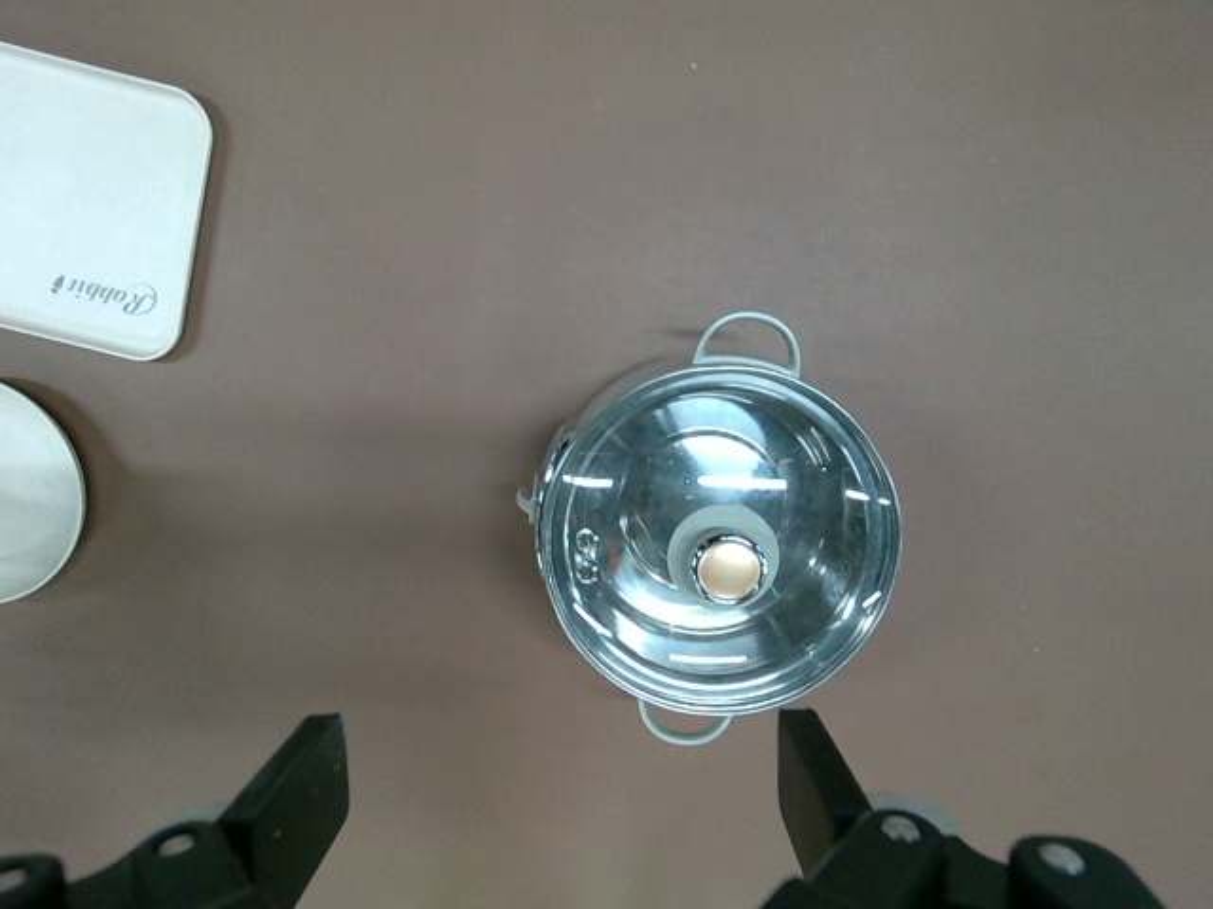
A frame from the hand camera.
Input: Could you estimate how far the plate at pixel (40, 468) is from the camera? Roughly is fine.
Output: About 0.62m from the camera.
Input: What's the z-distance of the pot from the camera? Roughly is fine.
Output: Somewhere near 0.46m.
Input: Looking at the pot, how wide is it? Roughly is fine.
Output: 0.24m wide.
